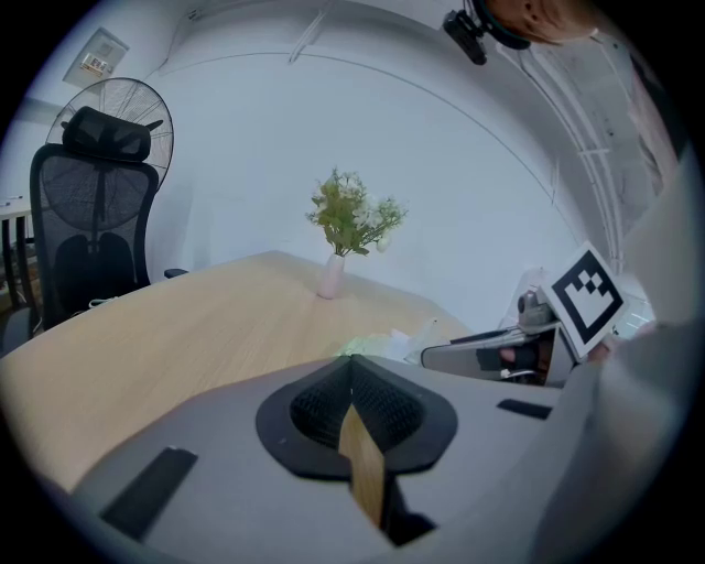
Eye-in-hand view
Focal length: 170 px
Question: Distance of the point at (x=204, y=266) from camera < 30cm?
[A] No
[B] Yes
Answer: [A]

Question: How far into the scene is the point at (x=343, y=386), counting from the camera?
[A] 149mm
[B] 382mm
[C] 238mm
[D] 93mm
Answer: [D]

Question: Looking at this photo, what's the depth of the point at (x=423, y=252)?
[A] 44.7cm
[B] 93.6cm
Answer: [B]

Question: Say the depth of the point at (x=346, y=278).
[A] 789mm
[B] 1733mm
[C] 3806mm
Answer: [A]

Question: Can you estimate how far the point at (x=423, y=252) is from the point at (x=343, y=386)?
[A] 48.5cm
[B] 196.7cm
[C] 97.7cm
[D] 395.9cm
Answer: [C]

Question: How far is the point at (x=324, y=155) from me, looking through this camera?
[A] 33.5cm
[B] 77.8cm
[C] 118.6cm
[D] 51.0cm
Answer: [B]

